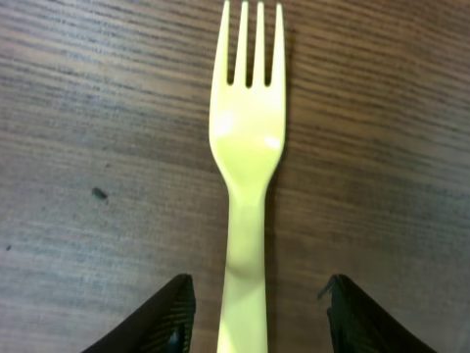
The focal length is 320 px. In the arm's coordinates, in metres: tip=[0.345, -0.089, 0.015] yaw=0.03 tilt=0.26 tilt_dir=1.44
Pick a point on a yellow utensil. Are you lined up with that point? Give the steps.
Yellow utensil: pixel (248, 108)
Where the gripper would land: (260, 259)
Gap right in the image ≈ -0.004 m
Gap up in the image ≈ 0.053 m
Image right, in the arm's axes = (cos(yaw), sin(yaw)) = (cos(0.03), sin(0.03)) = (1.000, 0.030)
Image up, in the arm's axes = (-sin(yaw), cos(yaw)) = (-0.030, 1.000)
Move = gap right × image right + gap up × image up = -0.004 × (1.000, 0.030) + 0.053 × (-0.030, 1.000) = (-0.006, 0.053) m
New position = tip + move = (0.345, -0.089) + (-0.006, 0.053) = (0.339, -0.036) m
Length of the move = √((-0.006)² + 0.053²) = 0.053 m
Lined up (within 0.02 m)? 0.053 ≥ 0.02, so no
